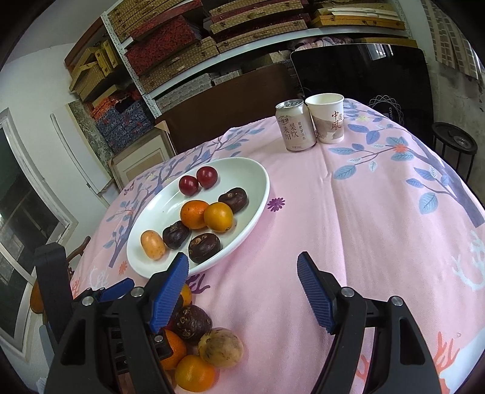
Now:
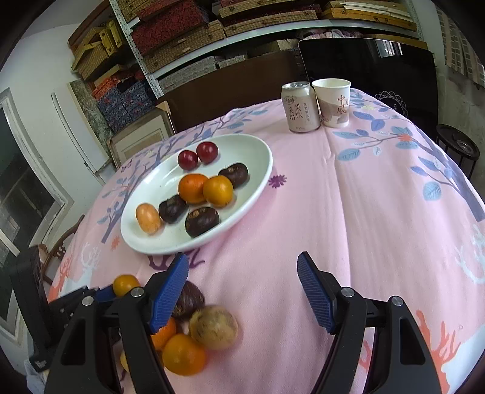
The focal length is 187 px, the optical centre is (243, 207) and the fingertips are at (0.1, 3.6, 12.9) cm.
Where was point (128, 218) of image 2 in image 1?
[134, 244]
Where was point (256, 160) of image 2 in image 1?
[254, 183]
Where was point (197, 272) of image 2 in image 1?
[203, 298]
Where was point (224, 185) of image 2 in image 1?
[223, 211]
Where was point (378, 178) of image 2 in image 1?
[374, 195]
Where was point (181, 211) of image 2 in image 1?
[184, 237]
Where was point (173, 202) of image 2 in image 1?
[176, 229]
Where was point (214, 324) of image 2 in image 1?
[220, 345]
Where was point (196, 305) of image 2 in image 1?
[204, 328]
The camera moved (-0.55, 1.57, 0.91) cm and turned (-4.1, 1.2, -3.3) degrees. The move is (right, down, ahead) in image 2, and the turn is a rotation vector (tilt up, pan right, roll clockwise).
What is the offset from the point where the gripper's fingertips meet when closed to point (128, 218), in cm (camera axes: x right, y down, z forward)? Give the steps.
Match in image 1: (134, 244)
Lens distortion: too large to triangulate
Depth by eye ~ 26.5 cm
Right of the camera ~ -18.8 cm
Down from the camera ~ 1.8 cm
Offset = (right, down, depth) - fingertips = (-18.8, 1.8, 26.5) - (0.1, 3.6, 12.9) = (-18.9, -1.8, 13.6) cm
Between the fingers? no
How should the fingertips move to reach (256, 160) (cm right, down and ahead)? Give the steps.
Match in image 1: (254, 183)
Lens distortion: too large to triangulate
Depth by eye ~ 27.2 cm
Right of the camera ~ 1.9 cm
Down from the camera ~ -7.0 cm
Offset = (right, down, depth) - fingertips = (1.9, -7.0, 27.2) - (0.1, 3.6, 12.9) = (1.8, -10.6, 14.3) cm
Between the fingers? no
